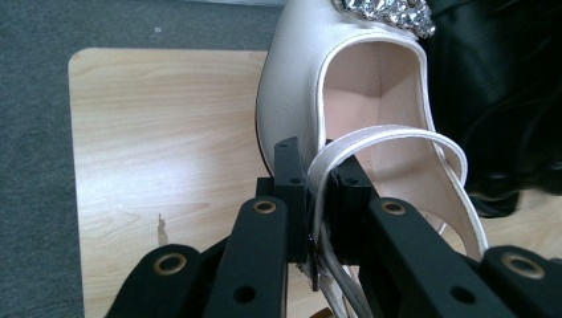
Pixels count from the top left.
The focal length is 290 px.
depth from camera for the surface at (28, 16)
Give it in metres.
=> The camera is 0.906 m from the surface at (28, 16).
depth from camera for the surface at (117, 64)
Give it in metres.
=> The camera is 0.330 m from the surface at (117, 64).
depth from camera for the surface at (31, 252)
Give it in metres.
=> The camera is 0.776 m from the surface at (31, 252).
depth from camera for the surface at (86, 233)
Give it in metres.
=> The camera is 0.281 m from the surface at (86, 233).
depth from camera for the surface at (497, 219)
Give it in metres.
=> The camera is 0.476 m from the surface at (497, 219).
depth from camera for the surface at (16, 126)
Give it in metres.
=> The camera is 0.831 m from the surface at (16, 126).
